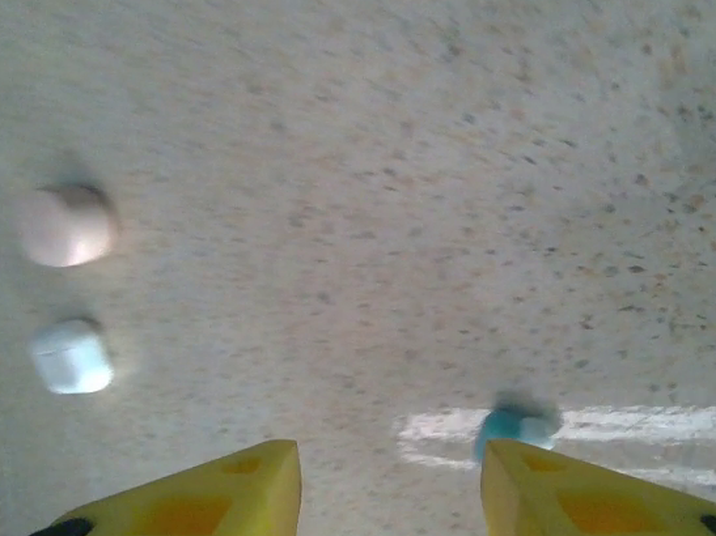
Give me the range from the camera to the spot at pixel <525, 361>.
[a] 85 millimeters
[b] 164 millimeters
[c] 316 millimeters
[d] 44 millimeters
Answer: [b] 164 millimeters
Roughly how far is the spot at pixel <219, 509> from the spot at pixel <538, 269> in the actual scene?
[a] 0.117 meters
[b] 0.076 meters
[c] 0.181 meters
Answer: [a] 0.117 meters
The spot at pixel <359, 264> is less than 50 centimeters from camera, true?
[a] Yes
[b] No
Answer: [a] Yes
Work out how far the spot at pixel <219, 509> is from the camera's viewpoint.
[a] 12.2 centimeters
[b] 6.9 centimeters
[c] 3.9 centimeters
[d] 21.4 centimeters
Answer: [b] 6.9 centimeters
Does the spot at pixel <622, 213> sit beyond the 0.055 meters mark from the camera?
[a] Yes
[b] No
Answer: [a] Yes
